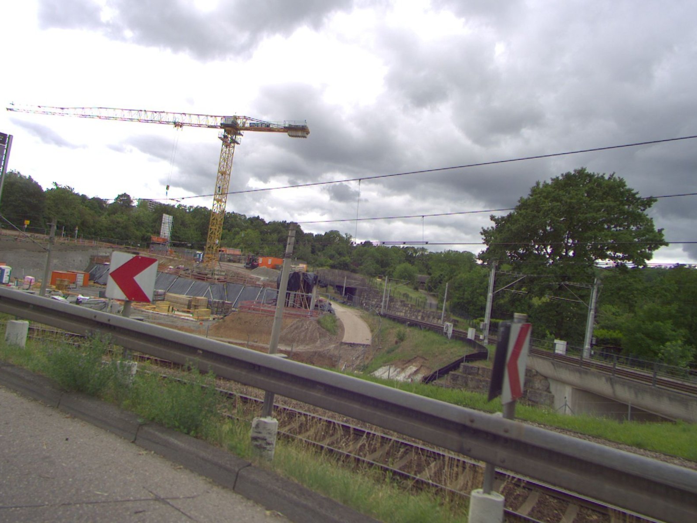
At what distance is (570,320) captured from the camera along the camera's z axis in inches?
2002

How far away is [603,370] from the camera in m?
28.1

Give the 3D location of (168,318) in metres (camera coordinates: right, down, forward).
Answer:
(-20.32, 6.18, 47.59)

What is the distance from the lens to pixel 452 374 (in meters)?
29.8

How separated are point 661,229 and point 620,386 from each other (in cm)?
2735

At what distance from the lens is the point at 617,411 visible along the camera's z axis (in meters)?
25.7

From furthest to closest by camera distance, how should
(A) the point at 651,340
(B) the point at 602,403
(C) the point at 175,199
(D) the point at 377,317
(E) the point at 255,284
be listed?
(E) the point at 255,284 > (D) the point at 377,317 > (A) the point at 651,340 > (B) the point at 602,403 > (C) the point at 175,199

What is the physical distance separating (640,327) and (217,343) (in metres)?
46.8

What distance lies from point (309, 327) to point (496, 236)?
2533 cm

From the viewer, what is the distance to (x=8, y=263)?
63.5 meters

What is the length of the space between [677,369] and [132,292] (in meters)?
34.8

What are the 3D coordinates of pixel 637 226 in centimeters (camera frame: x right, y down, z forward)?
(2985, -343, 4576)

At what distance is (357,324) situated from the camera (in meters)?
54.7

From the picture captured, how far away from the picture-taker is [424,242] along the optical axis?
9.07m

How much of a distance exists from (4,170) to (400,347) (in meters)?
35.5

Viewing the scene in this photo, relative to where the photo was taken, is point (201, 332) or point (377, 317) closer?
point (201, 332)

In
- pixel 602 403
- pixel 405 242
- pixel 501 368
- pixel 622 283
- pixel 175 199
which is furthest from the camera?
pixel 622 283

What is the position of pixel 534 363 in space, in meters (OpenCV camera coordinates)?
(1.26, 0.67, 2.96)

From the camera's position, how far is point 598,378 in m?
23.8

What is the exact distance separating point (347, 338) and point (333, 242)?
38322 mm

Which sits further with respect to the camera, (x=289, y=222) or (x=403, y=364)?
(x=403, y=364)

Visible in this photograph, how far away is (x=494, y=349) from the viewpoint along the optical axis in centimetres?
3307

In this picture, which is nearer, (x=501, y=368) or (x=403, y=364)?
(x=501, y=368)
